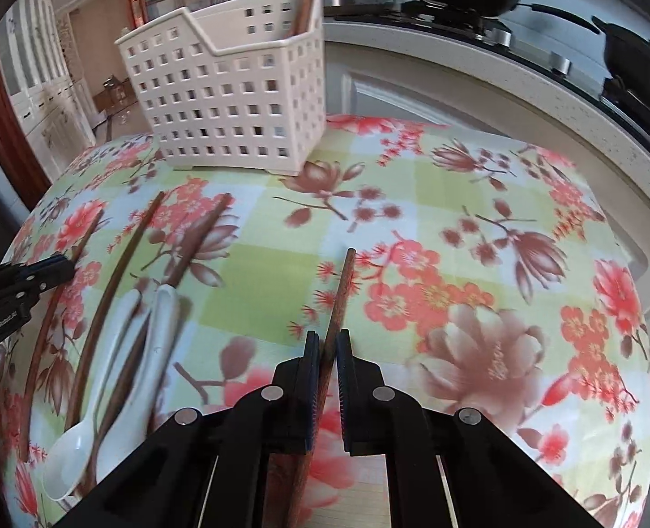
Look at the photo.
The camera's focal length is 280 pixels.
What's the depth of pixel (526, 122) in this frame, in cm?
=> 24.2 cm
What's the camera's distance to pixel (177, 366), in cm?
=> 12.4 cm
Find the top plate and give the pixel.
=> Top plate not found
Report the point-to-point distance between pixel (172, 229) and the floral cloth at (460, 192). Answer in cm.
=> 22.0 cm
